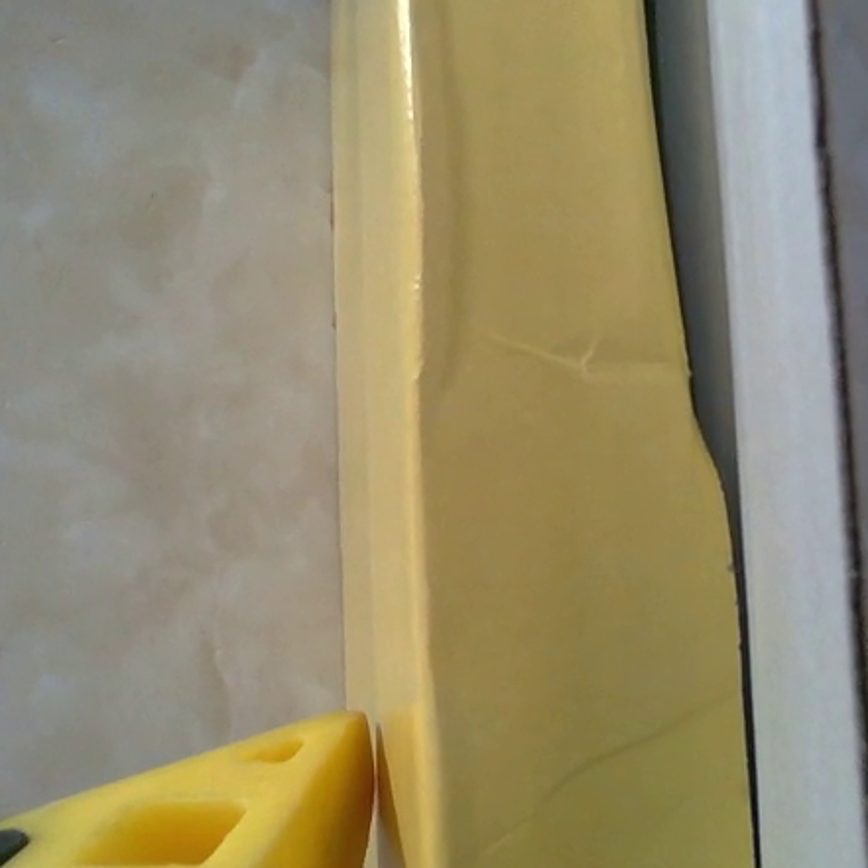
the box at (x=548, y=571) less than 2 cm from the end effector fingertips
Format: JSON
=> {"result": false}
